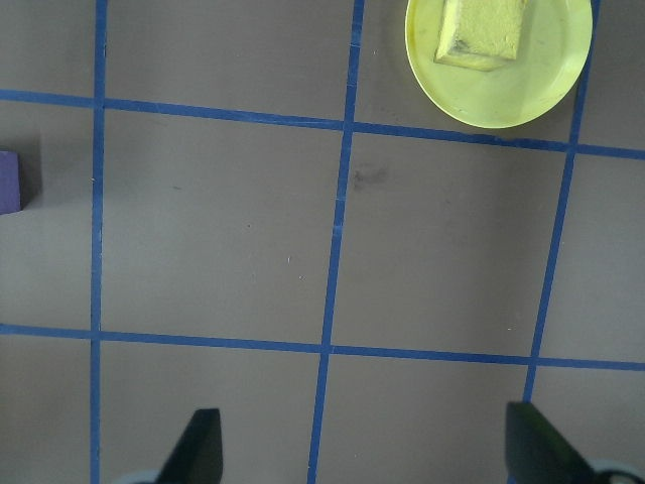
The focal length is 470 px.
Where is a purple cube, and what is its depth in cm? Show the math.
Location: (8, 182)
Edge pixels: (10, 151), (10, 213)
Span in the image = 213 − 151 = 62 px
True span ≈ 5.9 cm
Distance from the camera = focal length × true span / span in the image = 470 × 5.9 / 62 = 44.7 cm
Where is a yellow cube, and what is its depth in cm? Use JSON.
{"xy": [483, 30], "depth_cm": 39.8}
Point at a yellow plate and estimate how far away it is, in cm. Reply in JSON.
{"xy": [549, 71], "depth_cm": 46.7}
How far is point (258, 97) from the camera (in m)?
0.457
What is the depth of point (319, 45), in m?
0.452
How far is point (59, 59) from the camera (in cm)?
43.9
